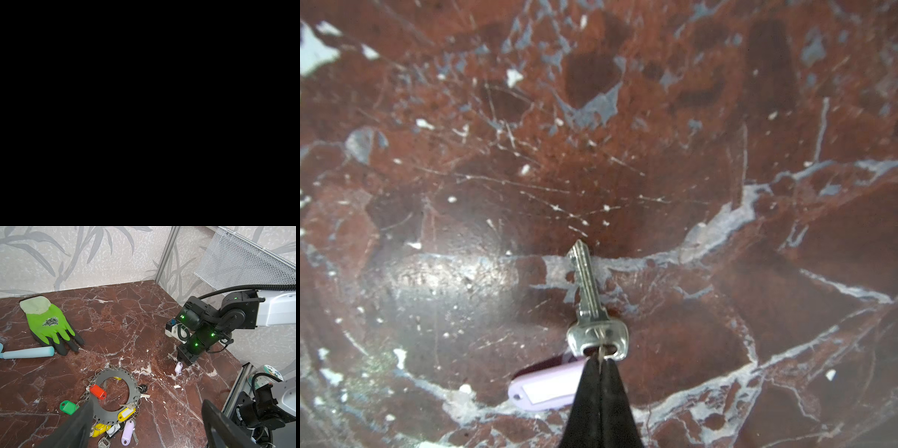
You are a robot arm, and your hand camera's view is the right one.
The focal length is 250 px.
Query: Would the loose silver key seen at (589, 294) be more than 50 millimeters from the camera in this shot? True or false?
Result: true
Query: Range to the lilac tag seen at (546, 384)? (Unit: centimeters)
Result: around 11.3 centimeters
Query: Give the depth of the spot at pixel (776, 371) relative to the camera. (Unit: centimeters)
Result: around 13.1 centimeters
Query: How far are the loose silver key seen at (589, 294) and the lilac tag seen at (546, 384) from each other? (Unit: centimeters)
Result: around 4.7 centimeters
